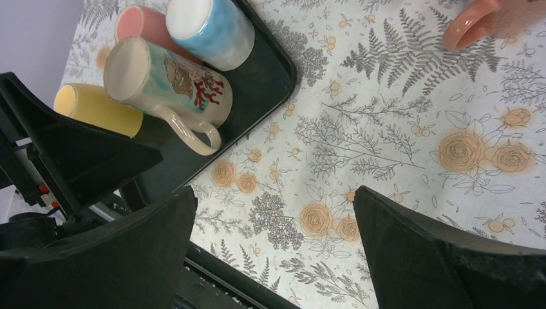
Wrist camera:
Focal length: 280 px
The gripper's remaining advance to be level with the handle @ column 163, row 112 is 6.3 inches.
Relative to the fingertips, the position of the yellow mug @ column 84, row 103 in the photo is higher.
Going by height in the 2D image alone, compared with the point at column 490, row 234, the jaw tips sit higher.
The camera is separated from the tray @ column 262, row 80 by 15.1 inches.
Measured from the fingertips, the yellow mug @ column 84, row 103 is 14.9 inches away.
